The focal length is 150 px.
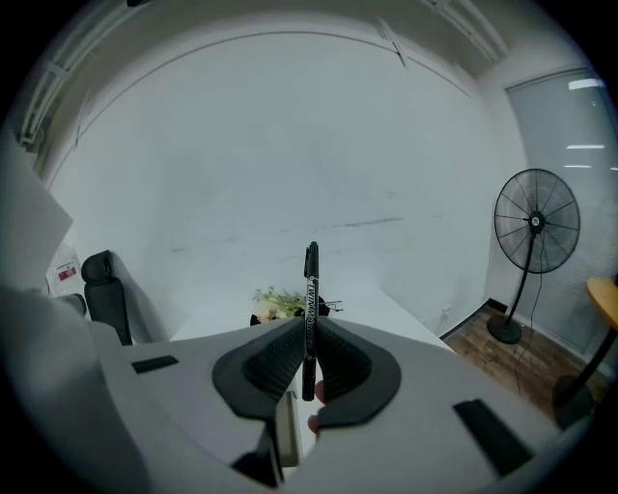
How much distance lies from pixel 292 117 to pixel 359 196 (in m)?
0.428

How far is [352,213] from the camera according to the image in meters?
0.578

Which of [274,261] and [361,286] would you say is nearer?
[274,261]

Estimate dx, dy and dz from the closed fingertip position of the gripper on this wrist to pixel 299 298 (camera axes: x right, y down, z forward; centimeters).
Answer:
(-3.8, 16.7, 46.8)

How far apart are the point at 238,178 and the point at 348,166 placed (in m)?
0.435

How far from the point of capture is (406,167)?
57.2cm

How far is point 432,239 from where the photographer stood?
0.664 meters

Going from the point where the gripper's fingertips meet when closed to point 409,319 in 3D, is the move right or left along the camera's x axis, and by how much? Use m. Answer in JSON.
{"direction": "right", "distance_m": 0.350}

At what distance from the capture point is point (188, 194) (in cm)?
47.0

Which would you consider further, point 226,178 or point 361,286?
point 361,286

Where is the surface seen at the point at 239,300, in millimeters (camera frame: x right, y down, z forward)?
(-310, 243, 577)

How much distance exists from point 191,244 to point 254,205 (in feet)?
1.051

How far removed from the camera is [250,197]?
513 mm

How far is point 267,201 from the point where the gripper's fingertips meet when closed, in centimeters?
49.7

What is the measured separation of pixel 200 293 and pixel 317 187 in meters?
0.685

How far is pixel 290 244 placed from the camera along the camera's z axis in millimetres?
566

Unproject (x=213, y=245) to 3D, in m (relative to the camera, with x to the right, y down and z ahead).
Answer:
(-0.391, 0.003, 0.523)

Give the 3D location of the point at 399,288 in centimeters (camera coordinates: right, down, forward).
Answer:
(46.4, 22.7, 68.1)

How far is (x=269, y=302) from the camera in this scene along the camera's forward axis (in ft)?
1.568

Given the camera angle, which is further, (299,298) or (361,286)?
(361,286)

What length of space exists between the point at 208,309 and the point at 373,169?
97.2 centimetres

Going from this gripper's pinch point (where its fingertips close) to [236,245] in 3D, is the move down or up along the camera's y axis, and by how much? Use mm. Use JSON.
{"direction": "up", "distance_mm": 50}

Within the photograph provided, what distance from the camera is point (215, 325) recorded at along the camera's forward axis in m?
0.490

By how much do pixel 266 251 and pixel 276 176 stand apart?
29.2 centimetres

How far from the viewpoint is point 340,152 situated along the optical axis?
1.724 ft
